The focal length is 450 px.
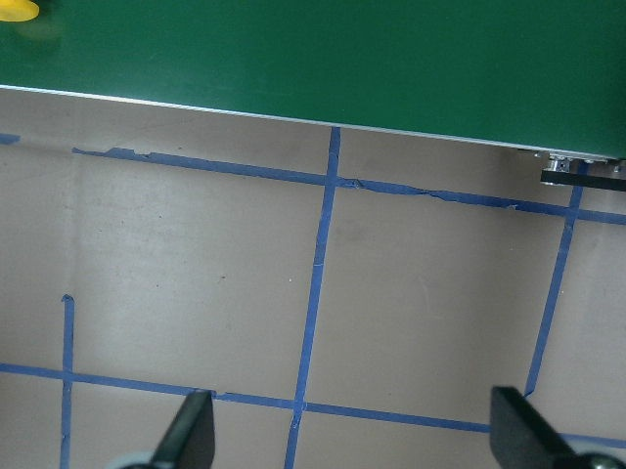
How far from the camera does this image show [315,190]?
43.5 centimetres

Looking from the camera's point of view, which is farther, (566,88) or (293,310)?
(293,310)

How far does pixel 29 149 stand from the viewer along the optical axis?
0.433m

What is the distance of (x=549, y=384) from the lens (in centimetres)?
46.8

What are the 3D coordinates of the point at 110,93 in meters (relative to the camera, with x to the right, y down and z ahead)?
(-0.163, -0.108, 0.352)

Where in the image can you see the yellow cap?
(15, 11)

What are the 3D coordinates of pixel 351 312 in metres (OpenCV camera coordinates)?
(0.033, 0.082, 0.457)

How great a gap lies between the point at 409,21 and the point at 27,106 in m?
0.356

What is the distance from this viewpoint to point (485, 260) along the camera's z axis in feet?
1.461

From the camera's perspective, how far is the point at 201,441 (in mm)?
130

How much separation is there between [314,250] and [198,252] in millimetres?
115

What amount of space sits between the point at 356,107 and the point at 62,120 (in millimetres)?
283

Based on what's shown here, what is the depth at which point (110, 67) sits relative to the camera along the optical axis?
0.350 metres

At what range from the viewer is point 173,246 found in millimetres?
448

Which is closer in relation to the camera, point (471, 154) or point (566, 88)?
point (566, 88)

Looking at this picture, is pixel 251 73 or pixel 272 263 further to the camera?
pixel 272 263

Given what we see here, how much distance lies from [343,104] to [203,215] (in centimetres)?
18.0

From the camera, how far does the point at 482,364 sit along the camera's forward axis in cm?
46.5
